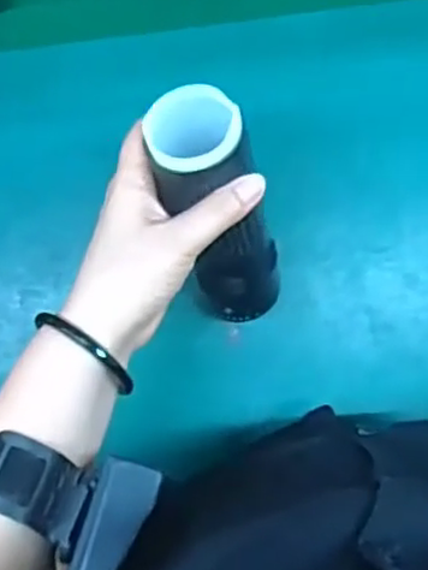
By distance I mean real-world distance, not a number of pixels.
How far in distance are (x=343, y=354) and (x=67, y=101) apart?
26.5cm

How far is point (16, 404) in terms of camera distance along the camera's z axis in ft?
1.227

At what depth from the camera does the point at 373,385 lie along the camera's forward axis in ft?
1.811

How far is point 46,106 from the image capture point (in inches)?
22.20

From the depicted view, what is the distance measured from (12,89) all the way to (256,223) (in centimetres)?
23.4

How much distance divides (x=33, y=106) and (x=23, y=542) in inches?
12.97

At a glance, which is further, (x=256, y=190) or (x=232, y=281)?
(x=232, y=281)

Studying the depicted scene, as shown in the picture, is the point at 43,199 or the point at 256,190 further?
the point at 43,199

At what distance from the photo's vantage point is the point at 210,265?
48.6 cm

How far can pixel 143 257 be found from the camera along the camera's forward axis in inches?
15.62

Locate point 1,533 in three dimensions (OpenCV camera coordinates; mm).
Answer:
(-94, 110, 349)

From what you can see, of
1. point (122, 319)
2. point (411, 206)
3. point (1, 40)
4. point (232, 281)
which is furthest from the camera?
point (1, 40)

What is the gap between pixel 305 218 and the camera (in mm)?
554

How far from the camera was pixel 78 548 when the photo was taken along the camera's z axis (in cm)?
35.9

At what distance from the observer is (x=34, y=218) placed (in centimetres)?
56.3

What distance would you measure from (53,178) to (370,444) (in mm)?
294

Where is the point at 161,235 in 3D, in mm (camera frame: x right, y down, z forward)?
(-27, -26, 400)

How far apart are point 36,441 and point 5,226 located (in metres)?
0.242

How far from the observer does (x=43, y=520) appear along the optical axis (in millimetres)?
355

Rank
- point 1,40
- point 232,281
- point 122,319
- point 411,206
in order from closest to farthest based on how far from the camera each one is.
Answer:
point 122,319
point 232,281
point 411,206
point 1,40

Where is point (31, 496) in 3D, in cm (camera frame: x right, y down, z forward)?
(-8.1, 9.4, 35.2)

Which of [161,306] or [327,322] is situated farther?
[327,322]

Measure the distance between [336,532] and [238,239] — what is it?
0.211 m
